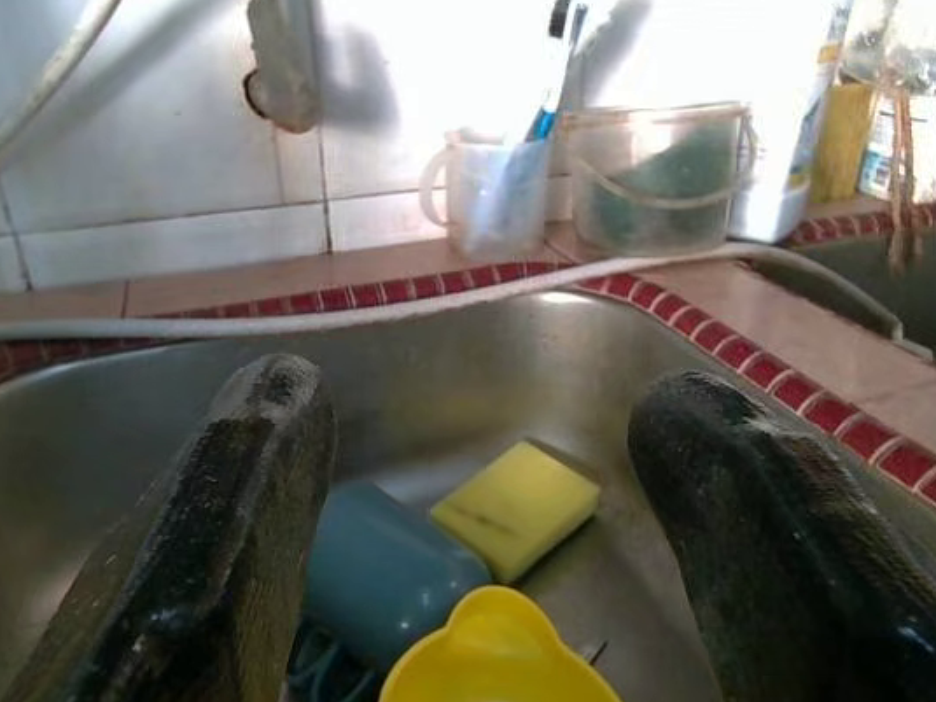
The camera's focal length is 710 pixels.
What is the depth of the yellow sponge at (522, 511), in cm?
46.4
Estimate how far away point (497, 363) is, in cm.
46.3
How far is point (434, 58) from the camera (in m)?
0.46
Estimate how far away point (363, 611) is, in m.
0.35
